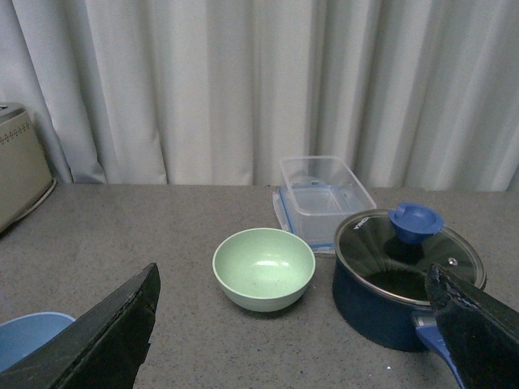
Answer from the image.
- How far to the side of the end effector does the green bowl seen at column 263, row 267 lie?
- left: 3 mm
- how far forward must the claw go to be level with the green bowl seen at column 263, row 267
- 285 mm
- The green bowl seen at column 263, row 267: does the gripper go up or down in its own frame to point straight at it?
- down
